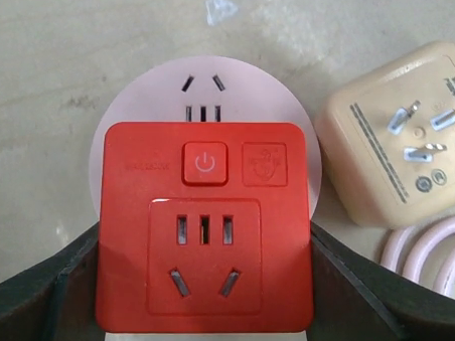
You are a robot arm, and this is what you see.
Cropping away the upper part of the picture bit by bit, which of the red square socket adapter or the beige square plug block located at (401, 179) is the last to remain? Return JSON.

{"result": "the red square socket adapter"}

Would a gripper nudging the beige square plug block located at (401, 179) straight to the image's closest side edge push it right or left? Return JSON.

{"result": "right"}

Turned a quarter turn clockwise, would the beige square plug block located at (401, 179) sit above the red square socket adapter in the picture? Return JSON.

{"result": "no"}

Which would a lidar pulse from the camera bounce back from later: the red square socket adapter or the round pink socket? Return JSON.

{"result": "the round pink socket"}

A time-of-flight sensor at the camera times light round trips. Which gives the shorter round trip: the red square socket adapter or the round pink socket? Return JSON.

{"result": "the red square socket adapter"}

